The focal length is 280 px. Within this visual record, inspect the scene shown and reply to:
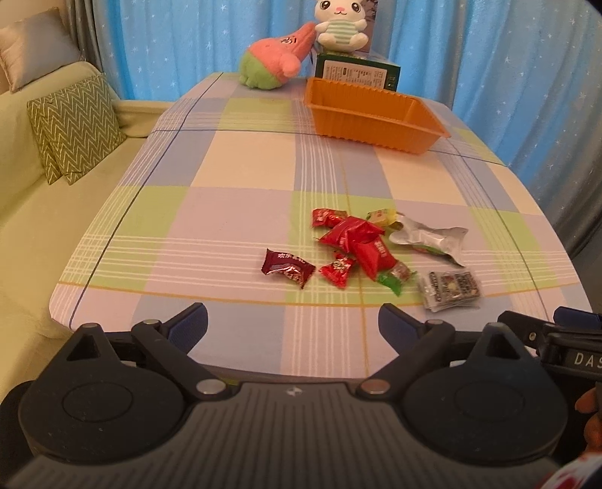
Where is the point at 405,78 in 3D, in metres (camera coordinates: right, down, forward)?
(0.405, -0.575, 0.840)

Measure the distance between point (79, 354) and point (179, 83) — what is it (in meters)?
1.32

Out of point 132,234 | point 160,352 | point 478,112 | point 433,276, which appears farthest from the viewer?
point 478,112

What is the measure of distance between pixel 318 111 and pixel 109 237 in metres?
0.37

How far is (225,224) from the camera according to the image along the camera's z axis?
327 mm

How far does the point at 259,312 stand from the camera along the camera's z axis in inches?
10.04

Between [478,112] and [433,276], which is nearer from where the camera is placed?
[433,276]

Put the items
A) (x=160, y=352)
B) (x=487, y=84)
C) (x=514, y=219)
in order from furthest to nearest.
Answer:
(x=487, y=84) > (x=514, y=219) > (x=160, y=352)

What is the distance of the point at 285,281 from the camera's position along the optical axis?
0.923ft

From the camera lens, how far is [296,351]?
23.2 centimetres

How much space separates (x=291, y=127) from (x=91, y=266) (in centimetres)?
41.3

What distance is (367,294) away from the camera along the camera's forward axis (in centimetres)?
27.8

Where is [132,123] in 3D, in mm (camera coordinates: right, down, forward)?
(-741, -526, 1060)

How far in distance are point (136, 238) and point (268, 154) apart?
0.24m

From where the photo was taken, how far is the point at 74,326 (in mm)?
212

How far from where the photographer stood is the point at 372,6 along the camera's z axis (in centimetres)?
52.6

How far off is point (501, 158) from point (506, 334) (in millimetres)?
1181

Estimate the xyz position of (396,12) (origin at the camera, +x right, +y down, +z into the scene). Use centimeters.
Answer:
(32.3, -70.7, 62.3)

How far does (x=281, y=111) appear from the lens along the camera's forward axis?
55.6 cm

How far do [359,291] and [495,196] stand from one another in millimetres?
379

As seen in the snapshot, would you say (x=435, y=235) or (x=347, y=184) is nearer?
(x=435, y=235)

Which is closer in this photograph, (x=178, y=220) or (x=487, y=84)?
(x=178, y=220)

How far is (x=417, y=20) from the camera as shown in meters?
0.67
